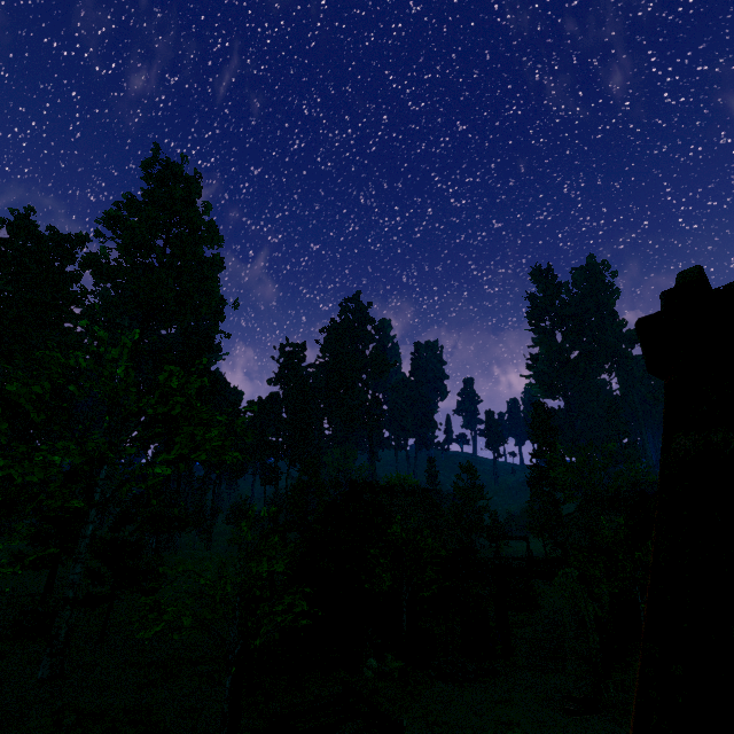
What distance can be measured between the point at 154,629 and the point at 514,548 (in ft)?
232

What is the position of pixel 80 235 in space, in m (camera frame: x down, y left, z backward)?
(-17.10, 37.25, -47.78)

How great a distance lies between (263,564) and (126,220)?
173 ft

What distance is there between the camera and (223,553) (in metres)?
49.0

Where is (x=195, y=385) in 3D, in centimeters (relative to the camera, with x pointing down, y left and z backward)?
(83, 753, -1612)

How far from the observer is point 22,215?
4453 cm

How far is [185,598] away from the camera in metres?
26.9

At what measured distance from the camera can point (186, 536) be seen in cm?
6688

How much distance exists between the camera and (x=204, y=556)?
40594 mm

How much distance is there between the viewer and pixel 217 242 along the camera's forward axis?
56.2 m

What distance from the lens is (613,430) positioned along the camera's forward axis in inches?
3073

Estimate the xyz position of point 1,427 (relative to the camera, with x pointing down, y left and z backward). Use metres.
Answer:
(2.37, 14.39, -14.45)

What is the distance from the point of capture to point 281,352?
246ft

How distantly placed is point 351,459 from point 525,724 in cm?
6278

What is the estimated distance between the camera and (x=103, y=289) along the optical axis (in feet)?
208
